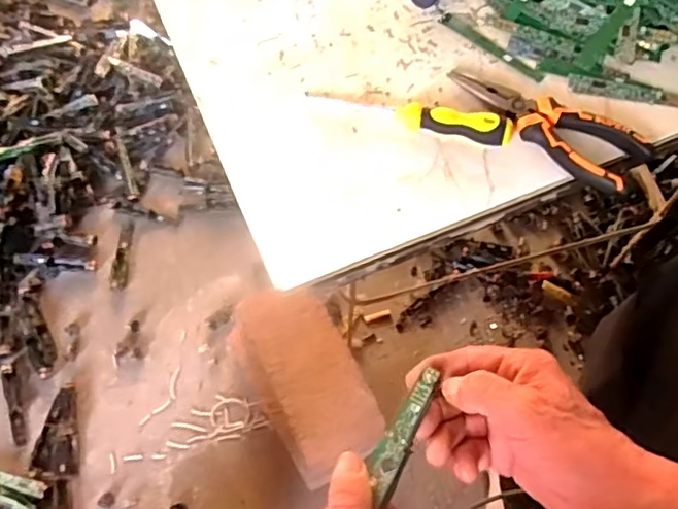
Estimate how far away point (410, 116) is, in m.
0.456
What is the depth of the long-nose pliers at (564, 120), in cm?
47.3
